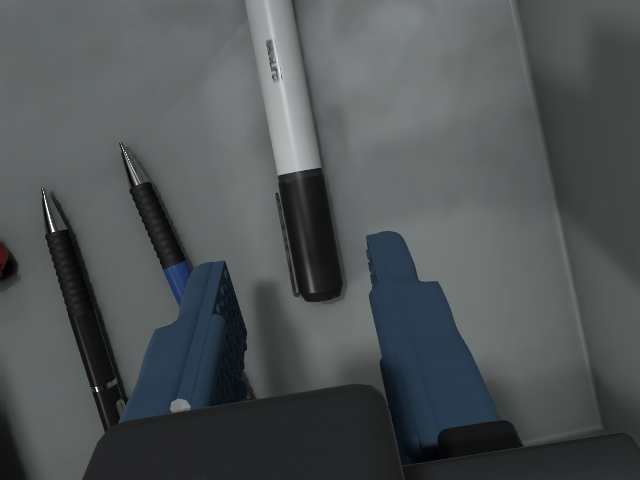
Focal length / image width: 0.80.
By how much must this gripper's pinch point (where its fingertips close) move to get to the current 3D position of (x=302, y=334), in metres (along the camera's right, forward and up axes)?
(-0.002, 0.055, -0.025)

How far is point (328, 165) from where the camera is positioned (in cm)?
20.5

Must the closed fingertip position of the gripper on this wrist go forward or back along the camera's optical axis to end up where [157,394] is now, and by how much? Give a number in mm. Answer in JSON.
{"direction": "back", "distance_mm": 53}

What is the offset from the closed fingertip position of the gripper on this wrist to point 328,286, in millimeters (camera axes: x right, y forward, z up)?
(8, 35, -3)

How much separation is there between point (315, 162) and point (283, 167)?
0.01 meters

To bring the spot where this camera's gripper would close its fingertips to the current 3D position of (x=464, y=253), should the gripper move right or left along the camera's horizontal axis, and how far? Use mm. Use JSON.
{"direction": "right", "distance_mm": 63}

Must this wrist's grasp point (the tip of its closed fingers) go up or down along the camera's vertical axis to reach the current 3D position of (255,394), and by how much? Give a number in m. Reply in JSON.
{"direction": "down", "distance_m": 0.051}

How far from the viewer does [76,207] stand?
0.686ft

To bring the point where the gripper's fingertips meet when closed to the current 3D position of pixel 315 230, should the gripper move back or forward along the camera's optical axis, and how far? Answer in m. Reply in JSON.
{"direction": "forward", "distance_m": 0.032}

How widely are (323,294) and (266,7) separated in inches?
4.13

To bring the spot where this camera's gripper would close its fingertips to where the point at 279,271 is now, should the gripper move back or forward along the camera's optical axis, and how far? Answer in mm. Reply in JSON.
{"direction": "forward", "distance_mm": 52}

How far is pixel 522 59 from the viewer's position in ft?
0.65

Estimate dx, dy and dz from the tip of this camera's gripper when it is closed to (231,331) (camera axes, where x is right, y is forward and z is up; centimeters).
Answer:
(-1.9, -1.6, -1.1)

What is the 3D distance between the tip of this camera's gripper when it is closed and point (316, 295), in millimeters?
36

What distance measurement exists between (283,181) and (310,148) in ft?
0.05

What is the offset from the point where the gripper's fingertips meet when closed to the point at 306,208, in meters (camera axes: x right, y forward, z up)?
(0.000, 0.031, 0.026)

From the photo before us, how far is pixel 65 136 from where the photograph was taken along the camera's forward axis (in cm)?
20.6

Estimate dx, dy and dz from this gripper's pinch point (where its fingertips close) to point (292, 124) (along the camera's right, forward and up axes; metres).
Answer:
(-0.005, 0.029, 0.056)

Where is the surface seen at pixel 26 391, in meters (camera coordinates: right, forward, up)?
(-0.125, 0.219, -0.064)

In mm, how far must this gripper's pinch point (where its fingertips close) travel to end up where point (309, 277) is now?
35
